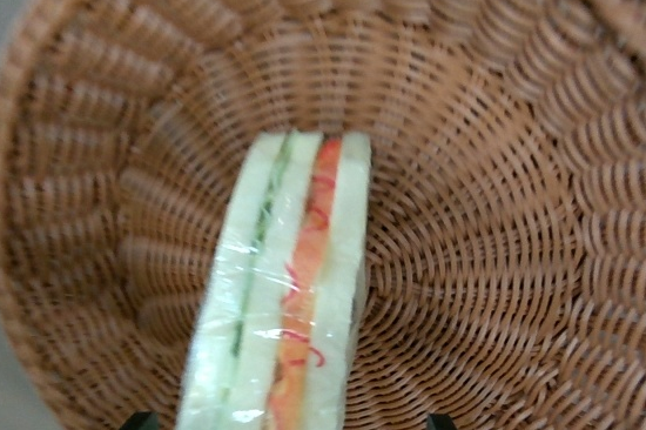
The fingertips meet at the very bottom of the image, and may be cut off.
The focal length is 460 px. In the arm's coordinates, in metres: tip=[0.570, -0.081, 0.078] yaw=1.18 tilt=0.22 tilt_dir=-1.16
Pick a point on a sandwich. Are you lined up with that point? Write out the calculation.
Sandwich: at (291, 338)
Spot straight below the gripper: (295, 419)
Offset right in the picture ≈ 0.002 m
Offset up in the picture ≈ 0.035 m
Picture right, in the arm's axes = (cos(yaw), sin(yaw)) = (cos(1.18), sin(1.18)) = (0.381, 0.925)
Picture up, in the arm's axes = (-sin(yaw), cos(yaw)) = (-0.925, 0.381)
Move = offset right · picture right + offset up · picture up = 0.002 · (0.381, 0.925) + 0.035 · (-0.925, 0.381) = (-0.032, 0.015) m
Goal = tip + move = (0.570, -0.081) + (-0.032, 0.015) = (0.538, -0.066) m
Length of the move = √((-0.032)² + 0.015²) = 0.035 m
Lined up (within 0.02 m)? 0.035 ≥ 0.02, so no
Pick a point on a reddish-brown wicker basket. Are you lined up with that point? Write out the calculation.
Reddish-brown wicker basket: at (516, 255)
Spot straight below the gripper: (295, 419)
Offset right in the picture ≈ 0.085 m
Offset up in the picture ≈ 0.045 m
Picture right, in the arm's axes = (cos(yaw), sin(yaw)) = (cos(1.18), sin(1.18)) = (0.381, 0.925)
Picture up, in the arm's axes = (-sin(yaw), cos(yaw)) = (-0.925, 0.381)
Move = offset right · picture right + offset up · picture up = 0.085 · (0.381, 0.925) + 0.045 · (-0.925, 0.381) = (-0.009, 0.096) m
Goal = tip + move = (0.570, -0.081) + (-0.009, 0.096) = (0.561, 0.015) m
Length of the move = √((-0.009)² + 0.096²) = 0.096 m
Lined up (within 0.02 m)? 0.096 ≥ 0.02, so no
